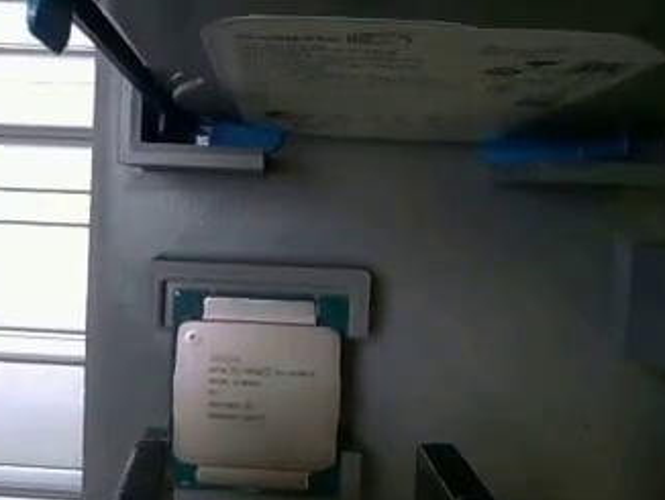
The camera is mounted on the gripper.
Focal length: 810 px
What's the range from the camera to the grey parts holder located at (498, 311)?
Around 21.7 centimeters.

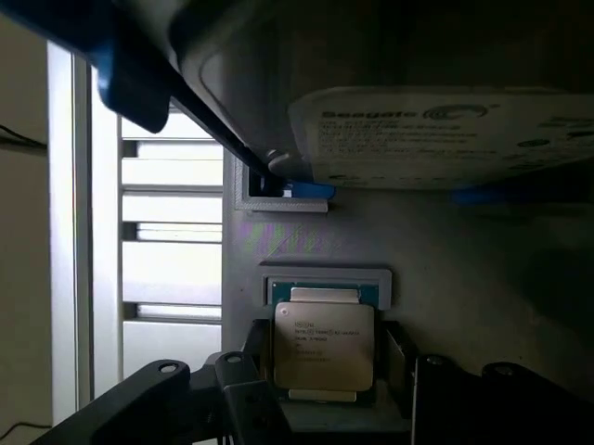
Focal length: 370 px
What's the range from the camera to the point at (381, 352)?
Around 14.8 centimeters.

